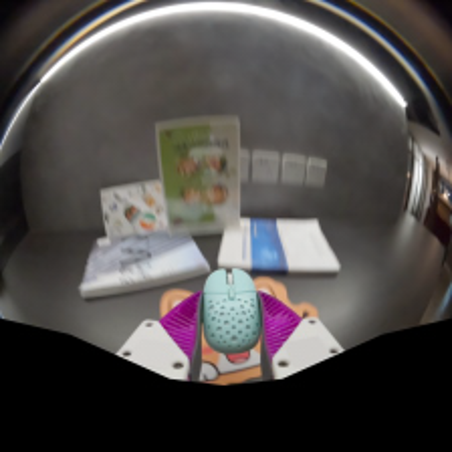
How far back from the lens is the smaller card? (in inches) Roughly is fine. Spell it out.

Nineteen inches

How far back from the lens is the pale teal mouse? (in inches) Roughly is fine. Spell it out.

Four inches

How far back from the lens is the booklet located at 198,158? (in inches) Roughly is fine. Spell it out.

Seventeen inches

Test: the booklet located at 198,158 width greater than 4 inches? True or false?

True

